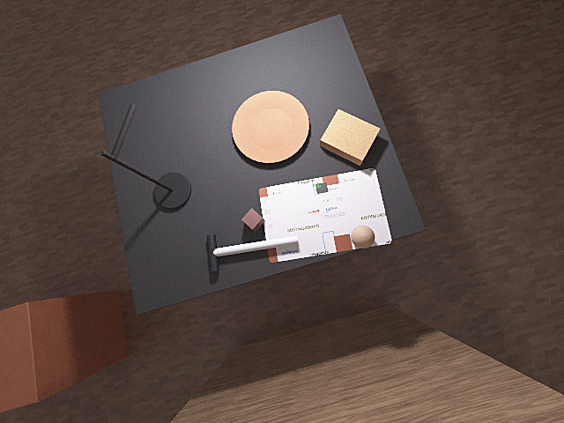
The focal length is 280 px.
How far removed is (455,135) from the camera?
177.2 cm

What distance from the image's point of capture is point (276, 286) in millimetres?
1709

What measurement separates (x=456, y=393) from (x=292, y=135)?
78.9 cm

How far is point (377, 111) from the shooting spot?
91.7 cm

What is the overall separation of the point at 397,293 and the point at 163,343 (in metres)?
1.417

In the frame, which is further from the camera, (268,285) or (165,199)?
(268,285)

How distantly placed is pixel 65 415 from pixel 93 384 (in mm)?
234

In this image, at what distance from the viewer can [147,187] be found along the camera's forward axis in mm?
945

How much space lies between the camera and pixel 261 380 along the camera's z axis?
103.2cm

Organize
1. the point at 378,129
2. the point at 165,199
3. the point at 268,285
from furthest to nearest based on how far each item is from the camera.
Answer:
the point at 268,285 → the point at 165,199 → the point at 378,129

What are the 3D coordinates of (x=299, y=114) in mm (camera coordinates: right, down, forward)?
(56, -316, 925)

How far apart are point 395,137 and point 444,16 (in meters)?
0.937

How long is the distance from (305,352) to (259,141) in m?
0.885

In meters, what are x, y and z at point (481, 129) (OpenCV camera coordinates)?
(1.236, -0.505, 1.762)

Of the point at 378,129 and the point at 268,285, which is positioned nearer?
the point at 378,129

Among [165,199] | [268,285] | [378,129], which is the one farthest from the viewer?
[268,285]

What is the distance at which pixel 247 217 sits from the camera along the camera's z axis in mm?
846

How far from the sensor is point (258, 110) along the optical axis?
0.951 meters

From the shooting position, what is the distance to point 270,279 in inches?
67.68

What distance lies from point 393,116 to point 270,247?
4.691 ft

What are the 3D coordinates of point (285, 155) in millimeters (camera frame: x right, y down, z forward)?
(10, -177, 900)

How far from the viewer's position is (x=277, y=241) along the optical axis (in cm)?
84.6
